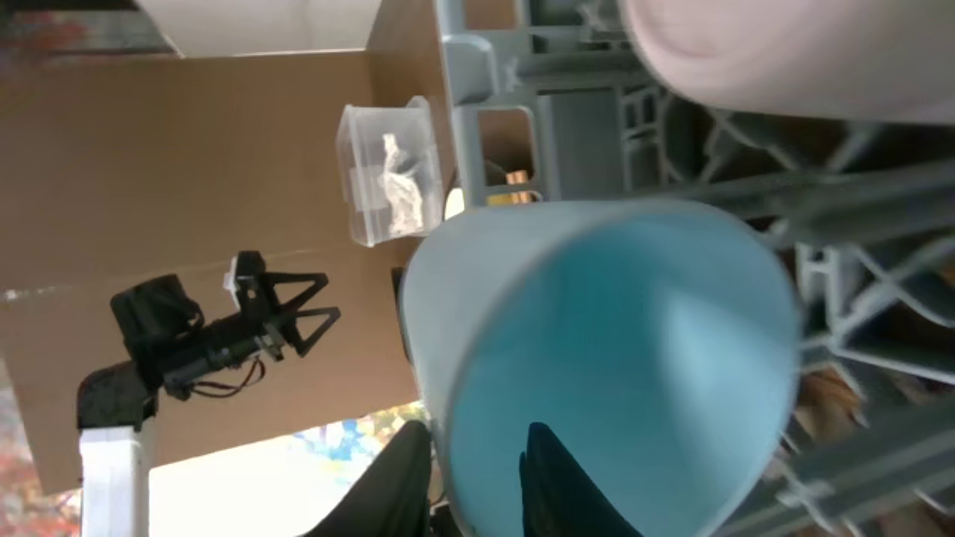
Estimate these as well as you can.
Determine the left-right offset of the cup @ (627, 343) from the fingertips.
Probably 0.045 m right.
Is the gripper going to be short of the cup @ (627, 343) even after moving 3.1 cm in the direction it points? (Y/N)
Y
